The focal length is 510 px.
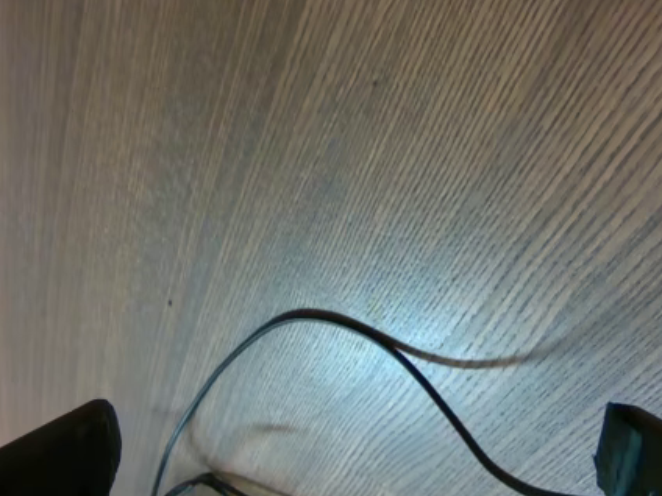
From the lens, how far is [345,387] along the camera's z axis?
24.8 centimetres

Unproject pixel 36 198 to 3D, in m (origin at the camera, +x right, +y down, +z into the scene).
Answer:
(-0.193, -0.033, 0.346)

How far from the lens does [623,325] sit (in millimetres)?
164

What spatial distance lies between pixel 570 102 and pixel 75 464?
15.5cm

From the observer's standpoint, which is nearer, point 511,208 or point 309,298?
point 511,208

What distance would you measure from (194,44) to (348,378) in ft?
0.553

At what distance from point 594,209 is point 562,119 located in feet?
0.102

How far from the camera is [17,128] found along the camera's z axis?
0.329 meters

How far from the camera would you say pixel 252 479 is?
0.321 metres

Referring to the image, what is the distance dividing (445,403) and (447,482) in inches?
1.77

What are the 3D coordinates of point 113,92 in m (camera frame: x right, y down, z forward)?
(-0.111, -0.080, 0.267)

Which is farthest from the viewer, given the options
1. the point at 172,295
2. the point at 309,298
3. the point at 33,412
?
the point at 33,412

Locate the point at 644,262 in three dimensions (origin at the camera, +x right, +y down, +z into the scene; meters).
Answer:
(0.100, 0.005, 0.154)

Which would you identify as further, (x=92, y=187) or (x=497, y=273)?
(x=92, y=187)

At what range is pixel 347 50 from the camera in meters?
0.187

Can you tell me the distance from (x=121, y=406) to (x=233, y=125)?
0.835 ft

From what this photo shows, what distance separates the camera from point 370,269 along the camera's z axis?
215 millimetres

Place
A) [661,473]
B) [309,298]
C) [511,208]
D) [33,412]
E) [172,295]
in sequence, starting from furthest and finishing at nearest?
[33,412], [172,295], [309,298], [511,208], [661,473]

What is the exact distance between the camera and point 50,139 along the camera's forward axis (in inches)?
12.32

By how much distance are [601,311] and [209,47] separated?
0.190 meters

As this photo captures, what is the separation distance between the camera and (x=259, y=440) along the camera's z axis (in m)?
0.302

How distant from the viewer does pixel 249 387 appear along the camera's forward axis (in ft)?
0.949

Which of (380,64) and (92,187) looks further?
(92,187)
